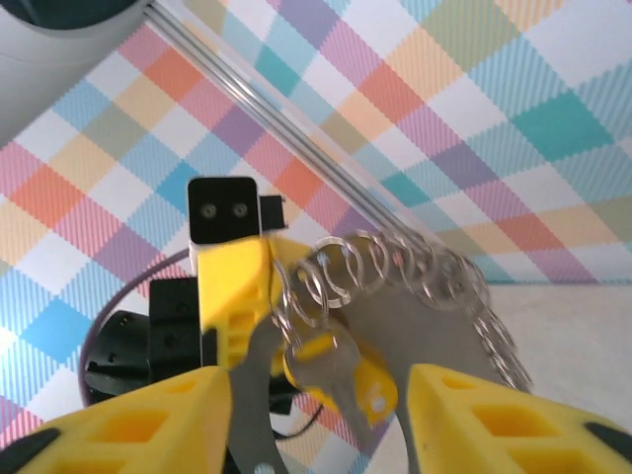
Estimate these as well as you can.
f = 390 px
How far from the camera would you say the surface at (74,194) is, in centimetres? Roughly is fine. 73 centimetres
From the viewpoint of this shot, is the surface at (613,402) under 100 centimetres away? yep
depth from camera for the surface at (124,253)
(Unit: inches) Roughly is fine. 29 inches
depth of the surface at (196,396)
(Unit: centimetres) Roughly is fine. 7 centimetres
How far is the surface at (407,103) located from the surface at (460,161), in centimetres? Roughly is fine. 13 centimetres
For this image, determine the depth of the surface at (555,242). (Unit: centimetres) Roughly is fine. 66 centimetres
